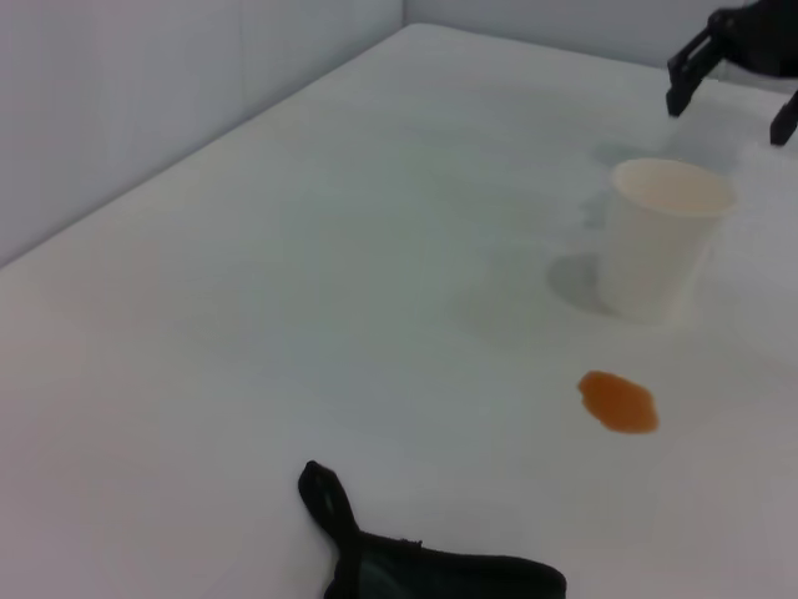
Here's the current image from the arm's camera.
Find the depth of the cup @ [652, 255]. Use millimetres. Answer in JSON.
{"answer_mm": 428}

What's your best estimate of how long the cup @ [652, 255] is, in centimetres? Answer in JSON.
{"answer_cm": 9.6}

